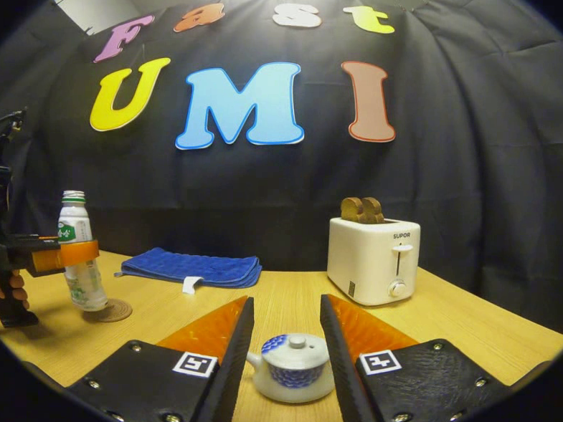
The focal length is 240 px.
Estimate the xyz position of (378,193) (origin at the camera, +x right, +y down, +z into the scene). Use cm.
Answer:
(26.7, -5.4, 58.5)

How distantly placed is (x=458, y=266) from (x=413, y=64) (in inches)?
30.90

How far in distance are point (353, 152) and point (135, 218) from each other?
65.9cm

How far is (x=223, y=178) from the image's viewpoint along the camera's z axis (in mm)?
559

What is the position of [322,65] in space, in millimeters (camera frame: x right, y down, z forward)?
(131, -517, 570)

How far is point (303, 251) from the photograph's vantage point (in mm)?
589

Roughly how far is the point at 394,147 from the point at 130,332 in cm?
76.4

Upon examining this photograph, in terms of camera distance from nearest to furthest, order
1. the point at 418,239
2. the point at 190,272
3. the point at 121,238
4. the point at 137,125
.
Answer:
the point at 418,239 → the point at 190,272 → the point at 137,125 → the point at 121,238

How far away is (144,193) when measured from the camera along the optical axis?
559 millimetres

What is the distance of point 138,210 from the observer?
565mm

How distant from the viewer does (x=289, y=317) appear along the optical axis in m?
0.329

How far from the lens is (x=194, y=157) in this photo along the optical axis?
0.551m

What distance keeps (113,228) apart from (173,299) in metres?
0.414

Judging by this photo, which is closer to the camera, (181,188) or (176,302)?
(176,302)

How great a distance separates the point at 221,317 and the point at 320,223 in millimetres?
486

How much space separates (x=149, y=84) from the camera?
514 millimetres

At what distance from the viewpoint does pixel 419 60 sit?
1.768 ft

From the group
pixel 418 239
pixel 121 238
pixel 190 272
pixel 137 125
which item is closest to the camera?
pixel 418 239

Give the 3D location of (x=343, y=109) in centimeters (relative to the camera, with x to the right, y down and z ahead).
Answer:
(17.7, -32.3, 57.0)

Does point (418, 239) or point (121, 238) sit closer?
point (418, 239)

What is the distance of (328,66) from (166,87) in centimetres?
51.7

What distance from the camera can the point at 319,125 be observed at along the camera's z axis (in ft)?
1.852

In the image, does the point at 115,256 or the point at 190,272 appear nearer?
the point at 190,272
